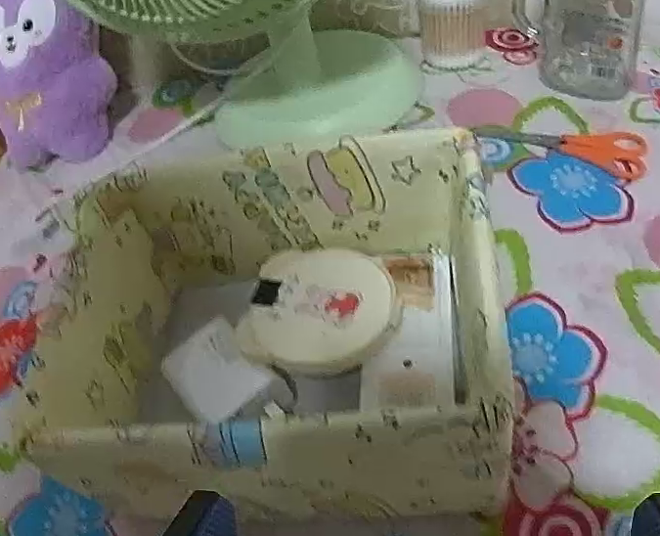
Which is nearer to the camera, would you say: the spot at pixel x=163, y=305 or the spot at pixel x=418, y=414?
the spot at pixel x=418, y=414

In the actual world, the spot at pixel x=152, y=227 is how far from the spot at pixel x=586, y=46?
0.328 meters

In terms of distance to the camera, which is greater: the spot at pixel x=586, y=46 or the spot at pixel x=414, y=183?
the spot at pixel x=586, y=46

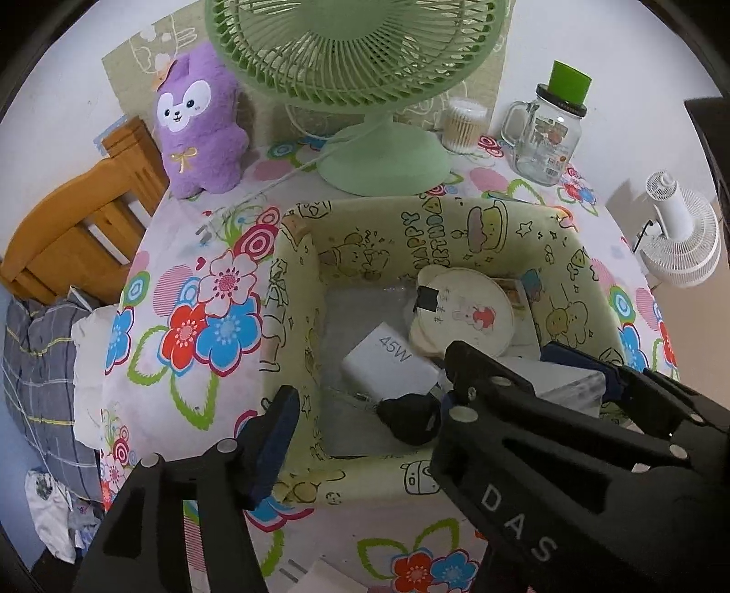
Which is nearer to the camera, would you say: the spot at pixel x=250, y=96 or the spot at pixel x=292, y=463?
the spot at pixel x=292, y=463

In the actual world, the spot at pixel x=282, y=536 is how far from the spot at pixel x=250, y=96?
0.518 meters

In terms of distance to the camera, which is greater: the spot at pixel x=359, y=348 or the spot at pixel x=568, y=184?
the spot at pixel x=568, y=184

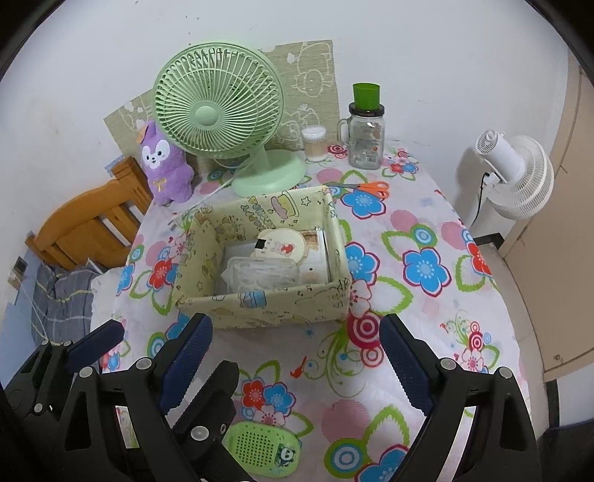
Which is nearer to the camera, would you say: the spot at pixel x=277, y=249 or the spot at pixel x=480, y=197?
the spot at pixel x=277, y=249

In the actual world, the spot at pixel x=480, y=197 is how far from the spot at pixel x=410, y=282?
0.517 meters

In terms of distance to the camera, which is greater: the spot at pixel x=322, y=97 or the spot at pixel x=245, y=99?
the spot at pixel x=322, y=97

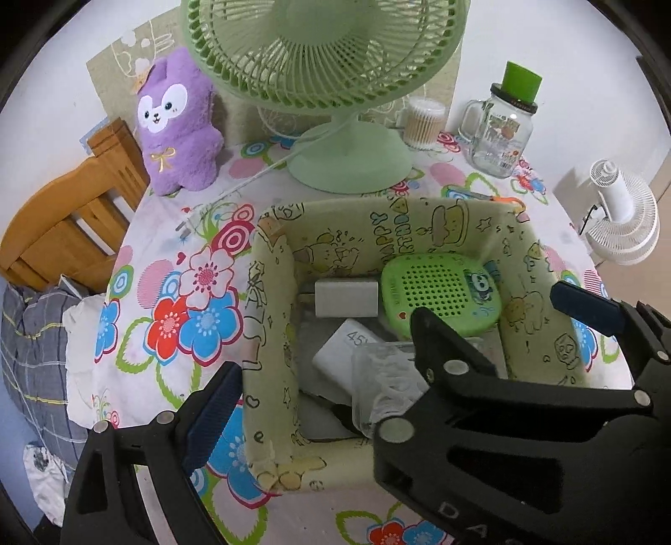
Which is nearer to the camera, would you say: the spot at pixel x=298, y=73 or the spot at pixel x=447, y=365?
the spot at pixel x=447, y=365

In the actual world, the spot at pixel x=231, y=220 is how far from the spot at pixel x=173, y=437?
0.271 meters

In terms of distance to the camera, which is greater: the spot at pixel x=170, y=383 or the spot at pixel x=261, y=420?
the spot at pixel x=170, y=383

